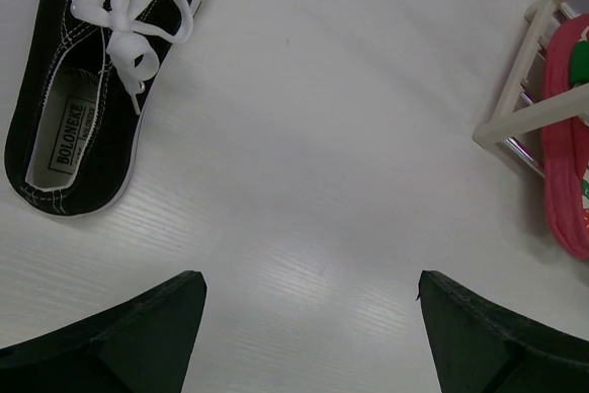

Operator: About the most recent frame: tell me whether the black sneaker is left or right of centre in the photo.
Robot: left
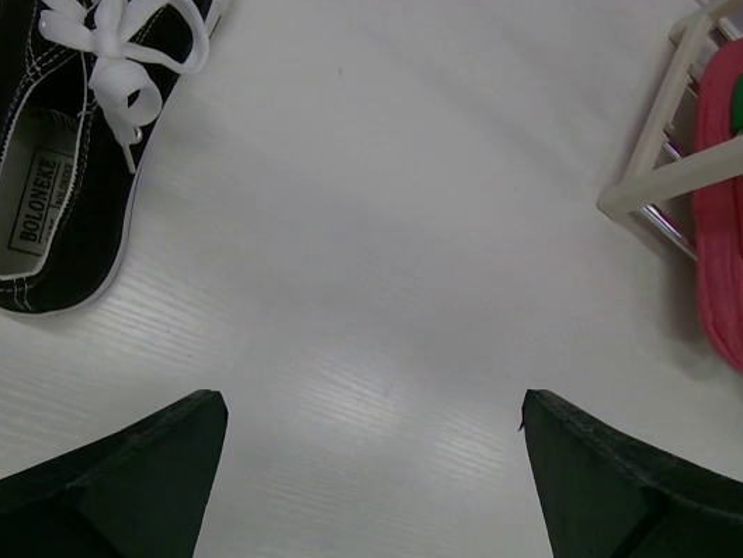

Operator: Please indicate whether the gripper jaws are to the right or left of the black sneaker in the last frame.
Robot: right
